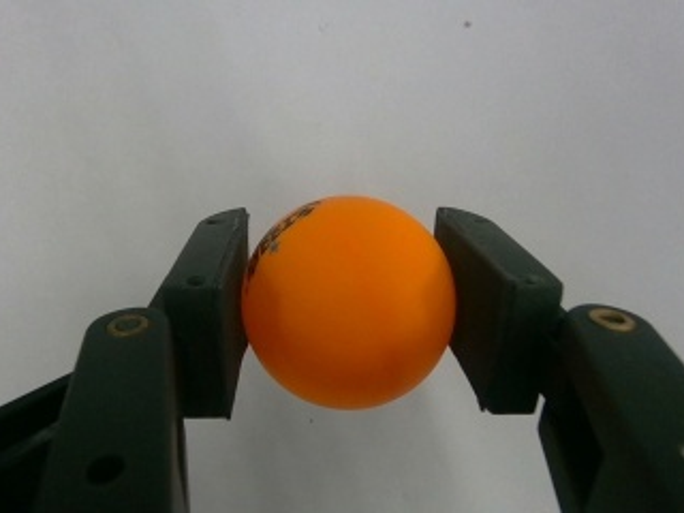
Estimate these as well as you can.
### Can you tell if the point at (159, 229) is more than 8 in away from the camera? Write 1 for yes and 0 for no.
0

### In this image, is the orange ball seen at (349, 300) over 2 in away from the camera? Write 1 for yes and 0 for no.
1

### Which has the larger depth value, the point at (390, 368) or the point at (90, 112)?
The point at (90, 112)

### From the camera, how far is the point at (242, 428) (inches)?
6.4 in

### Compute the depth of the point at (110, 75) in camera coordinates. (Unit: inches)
6.5 in

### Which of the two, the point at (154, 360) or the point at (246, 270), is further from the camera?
The point at (246, 270)

